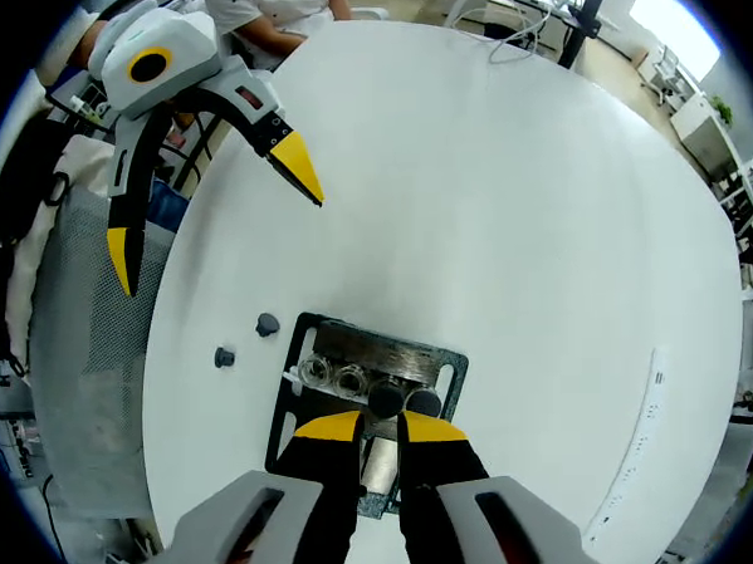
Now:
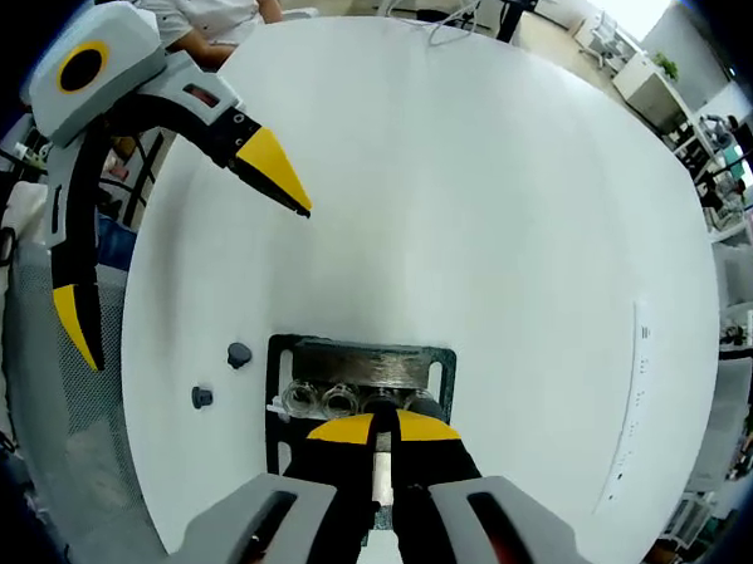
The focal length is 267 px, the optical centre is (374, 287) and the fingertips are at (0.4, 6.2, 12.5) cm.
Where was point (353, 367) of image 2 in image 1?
[369, 352]
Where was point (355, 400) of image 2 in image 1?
[364, 381]
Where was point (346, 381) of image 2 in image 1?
[360, 363]
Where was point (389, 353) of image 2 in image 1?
[404, 345]
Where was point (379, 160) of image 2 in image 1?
[420, 167]
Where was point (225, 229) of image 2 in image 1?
[269, 210]
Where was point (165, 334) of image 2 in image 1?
[199, 296]
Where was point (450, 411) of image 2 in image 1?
[453, 412]
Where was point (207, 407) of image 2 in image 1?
[228, 367]
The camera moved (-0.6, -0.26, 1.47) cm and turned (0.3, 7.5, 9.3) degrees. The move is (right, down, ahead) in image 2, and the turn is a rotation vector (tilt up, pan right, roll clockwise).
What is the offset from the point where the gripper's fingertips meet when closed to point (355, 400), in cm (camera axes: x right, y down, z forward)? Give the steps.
Same point in image 1: (364, 381)
Lens distortion: too large to triangulate
Depth: about 13.5 cm
Right of the camera: about -1.0 cm
Down from the camera: about 6.1 cm
Offset = (right, down, depth) - fingertips = (-1.0, 6.1, 13.5) - (0.4, 6.2, 12.5) = (-1.4, -0.1, 1.0) cm
Between the fingers? maybe
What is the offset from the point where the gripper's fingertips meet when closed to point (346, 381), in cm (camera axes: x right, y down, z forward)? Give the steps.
Same point in image 1: (360, 363)
Lens distortion: too large to triangulate
Depth: about 14.1 cm
Right of the camera: about -1.5 cm
Down from the camera: about 5.2 cm
Offset = (right, down, depth) - fingertips = (-1.5, 5.2, 14.1) - (0.4, 6.2, 12.5) = (-1.9, -1.0, 1.6) cm
Between the fingers? no
